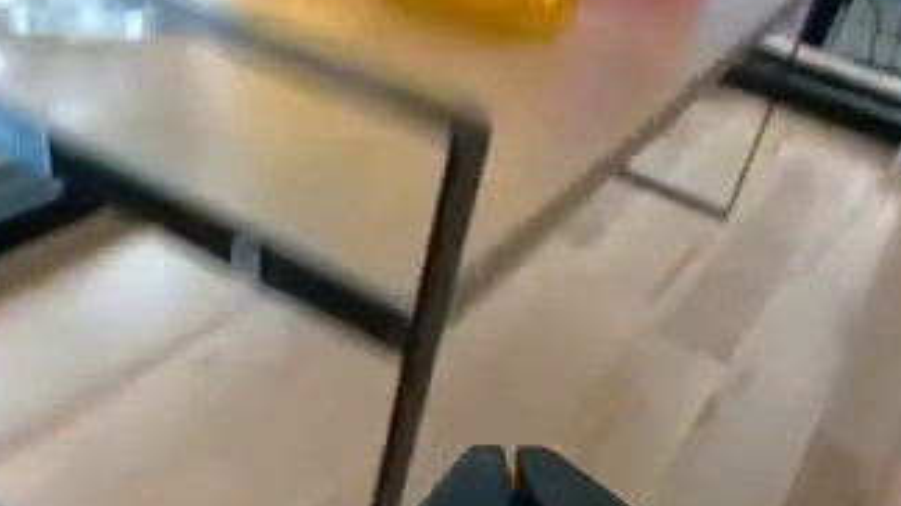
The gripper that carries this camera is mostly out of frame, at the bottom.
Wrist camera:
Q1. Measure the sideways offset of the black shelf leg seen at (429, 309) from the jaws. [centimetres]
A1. left by 1.1 centimetres

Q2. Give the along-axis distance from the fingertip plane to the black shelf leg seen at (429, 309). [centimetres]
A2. approximately 4.4 centimetres

